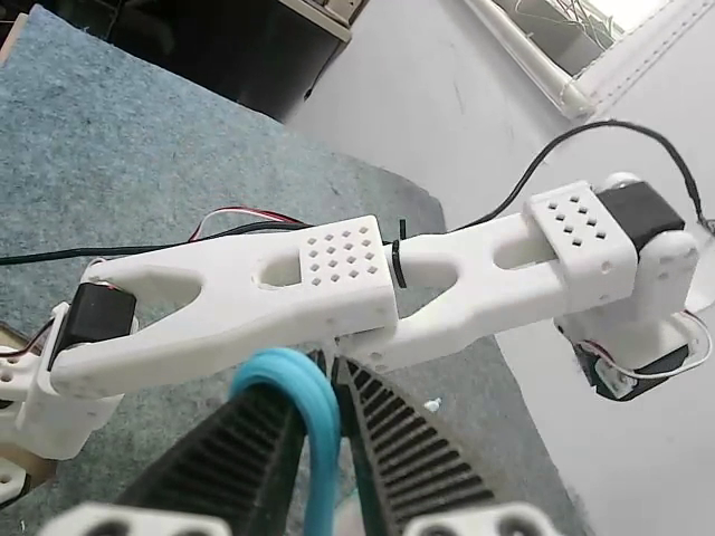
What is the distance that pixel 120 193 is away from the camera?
1.430 feet

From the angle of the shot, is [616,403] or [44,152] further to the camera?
[616,403]

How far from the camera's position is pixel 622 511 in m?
0.51

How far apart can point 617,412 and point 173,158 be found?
52.9 cm

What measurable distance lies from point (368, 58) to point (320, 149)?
0.47 metres

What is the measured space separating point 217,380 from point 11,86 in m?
0.32

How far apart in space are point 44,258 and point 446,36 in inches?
30.48

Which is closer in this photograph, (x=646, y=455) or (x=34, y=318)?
(x=34, y=318)

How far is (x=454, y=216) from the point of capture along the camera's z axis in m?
0.78

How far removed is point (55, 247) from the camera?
368 millimetres

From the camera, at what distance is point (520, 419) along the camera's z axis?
0.58m

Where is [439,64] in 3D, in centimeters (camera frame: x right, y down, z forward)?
(12.5, -36.3, 89.6)

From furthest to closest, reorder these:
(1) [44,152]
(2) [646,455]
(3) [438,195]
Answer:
(3) [438,195]
(2) [646,455]
(1) [44,152]

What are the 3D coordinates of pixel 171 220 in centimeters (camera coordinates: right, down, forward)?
(-17.7, -4.3, 45.3)

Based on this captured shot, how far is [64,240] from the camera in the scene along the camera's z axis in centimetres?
37.5

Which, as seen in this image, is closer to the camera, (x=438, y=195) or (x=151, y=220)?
(x=151, y=220)

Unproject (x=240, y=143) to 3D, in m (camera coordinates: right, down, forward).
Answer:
(-0.151, -0.148, 0.595)

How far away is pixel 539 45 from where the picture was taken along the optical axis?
0.23 m

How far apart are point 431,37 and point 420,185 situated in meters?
0.30

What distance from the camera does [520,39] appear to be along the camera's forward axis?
22.6cm

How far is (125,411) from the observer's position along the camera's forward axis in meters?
0.33

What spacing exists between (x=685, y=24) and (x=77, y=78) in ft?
1.68

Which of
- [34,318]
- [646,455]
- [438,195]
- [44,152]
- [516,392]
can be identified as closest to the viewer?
[34,318]
